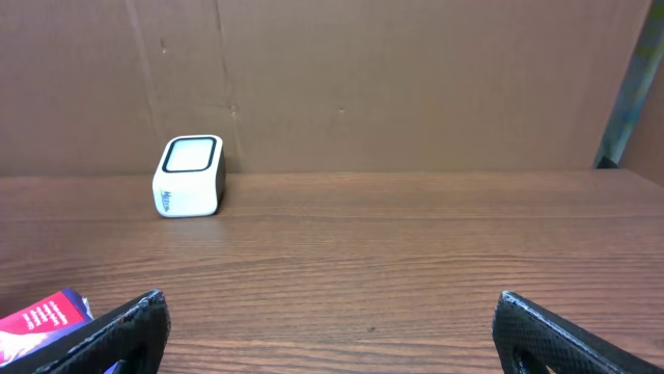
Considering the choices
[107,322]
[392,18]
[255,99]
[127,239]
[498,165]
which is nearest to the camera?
[107,322]

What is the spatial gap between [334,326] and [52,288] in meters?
0.315

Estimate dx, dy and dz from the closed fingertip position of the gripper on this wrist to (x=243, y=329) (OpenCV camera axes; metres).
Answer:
(-0.080, 0.099, 0.218)

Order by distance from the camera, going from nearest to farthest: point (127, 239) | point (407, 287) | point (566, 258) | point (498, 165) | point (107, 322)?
point (107, 322)
point (407, 287)
point (566, 258)
point (127, 239)
point (498, 165)

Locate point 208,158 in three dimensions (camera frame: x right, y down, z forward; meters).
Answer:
(-0.185, -0.042, 0.514)

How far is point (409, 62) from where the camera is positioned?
1.837 feet

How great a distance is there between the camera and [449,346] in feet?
0.958

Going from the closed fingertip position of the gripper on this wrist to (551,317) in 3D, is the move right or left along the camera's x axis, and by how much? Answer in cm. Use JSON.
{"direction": "right", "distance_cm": 5.0}

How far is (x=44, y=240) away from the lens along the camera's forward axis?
454 mm

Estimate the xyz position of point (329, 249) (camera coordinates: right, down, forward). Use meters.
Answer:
(0.001, 0.080, 0.421)

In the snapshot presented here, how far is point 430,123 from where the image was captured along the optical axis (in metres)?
0.604

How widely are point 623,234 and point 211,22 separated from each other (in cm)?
67.3

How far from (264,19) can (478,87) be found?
37.7 centimetres

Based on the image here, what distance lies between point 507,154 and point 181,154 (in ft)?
1.882

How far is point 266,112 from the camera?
1.972ft

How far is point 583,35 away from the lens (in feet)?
1.762

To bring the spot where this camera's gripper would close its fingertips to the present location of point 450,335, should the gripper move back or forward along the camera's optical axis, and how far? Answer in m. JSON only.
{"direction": "forward", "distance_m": 0.208}

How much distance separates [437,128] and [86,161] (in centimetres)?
67.0

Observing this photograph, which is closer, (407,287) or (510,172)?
(407,287)

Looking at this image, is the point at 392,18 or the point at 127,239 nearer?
the point at 127,239

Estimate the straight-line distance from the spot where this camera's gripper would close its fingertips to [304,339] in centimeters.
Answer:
23.3

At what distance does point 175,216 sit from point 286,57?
309 mm

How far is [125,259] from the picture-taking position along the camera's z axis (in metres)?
0.412

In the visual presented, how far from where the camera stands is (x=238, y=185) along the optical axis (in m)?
0.600

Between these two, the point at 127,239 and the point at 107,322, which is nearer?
the point at 107,322

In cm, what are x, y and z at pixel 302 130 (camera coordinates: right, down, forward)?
(-4.8, -10.1, 61.4)

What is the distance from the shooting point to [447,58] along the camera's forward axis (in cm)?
55.6
